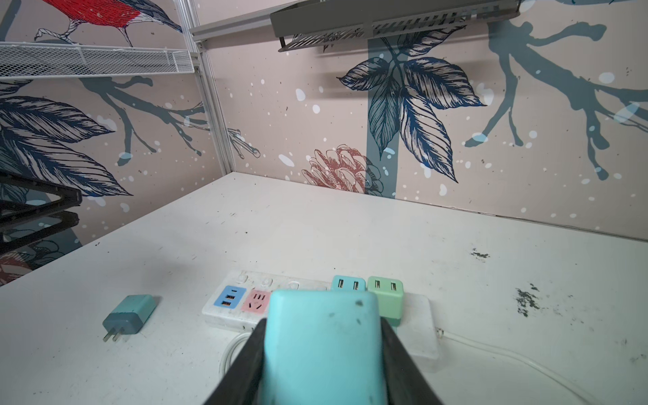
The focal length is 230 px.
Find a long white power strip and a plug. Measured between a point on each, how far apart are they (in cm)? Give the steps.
Long white power strip: at (235, 308), depth ≈ 30.8 cm
Plug: at (125, 321), depth ≈ 30.9 cm
Difference across the image ≈ 15.2 cm
Depth difference = 30.9 - 30.8 = 0.1 cm
Straight-line distance = √(difference across the image² + depth difference²) = √(15.2² + 0.1²) = 15.2 cm
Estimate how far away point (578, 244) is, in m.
0.405
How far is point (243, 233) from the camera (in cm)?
50.8
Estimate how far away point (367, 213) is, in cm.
54.4
